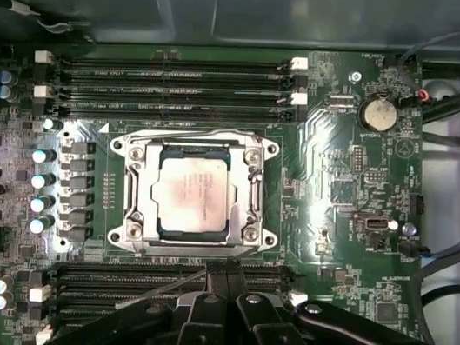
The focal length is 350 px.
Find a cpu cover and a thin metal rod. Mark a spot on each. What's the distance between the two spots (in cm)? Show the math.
Cpu cover: pixel (251, 189), depth ≈ 20.6 cm
Thin metal rod: pixel (158, 289), depth ≈ 20.4 cm
Offset in the image plane ≈ 8.1 cm
Depth offset = 20.6 - 20.4 = 0.2 cm
Total distance = sqrt(offset in the image plane^2 + depth offset^2) = sqrt(8.1^2 + 0.2^2) = 8.1 cm
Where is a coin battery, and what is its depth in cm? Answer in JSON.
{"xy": [379, 112], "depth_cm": 21.0}
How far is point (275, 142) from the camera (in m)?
0.21
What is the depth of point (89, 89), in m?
0.21
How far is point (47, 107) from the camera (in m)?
0.20
